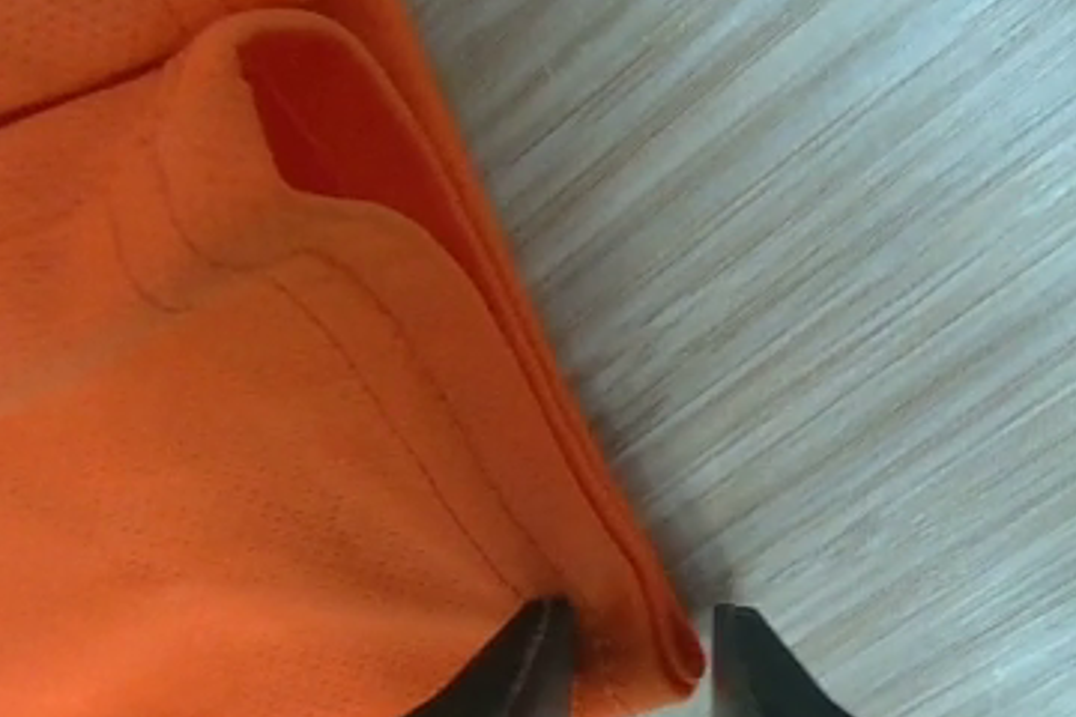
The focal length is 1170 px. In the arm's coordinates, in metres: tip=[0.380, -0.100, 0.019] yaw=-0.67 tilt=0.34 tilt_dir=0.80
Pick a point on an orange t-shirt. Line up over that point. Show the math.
Orange t-shirt: pixel (144, 440)
Spot straight below the gripper: (634, 626)
Gap right in the picture ≈ -0.058 m
Gap up in the picture ≈ 0.024 m
Picture right, in the arm's axes = (cos(yaw), sin(yaw)) = (cos(-0.67), sin(-0.67)) = (0.784, -0.621)
Picture up, in the arm's axes = (-sin(yaw), cos(yaw)) = (0.621, 0.784)
Move = gap right × picture right + gap up × picture up = -0.058 × (0.784, -0.621) + 0.024 × (0.621, 0.784) = (-0.031, 0.055) m
Goal = tip + move = (0.380, -0.100) + (-0.031, 0.055) = (0.349, -0.045) m
Length of the move = √((-0.031)² + 0.055²) = 0.063 m
Lined up already (within 0.02 m)? 0.063 ≥ 0.02, so no
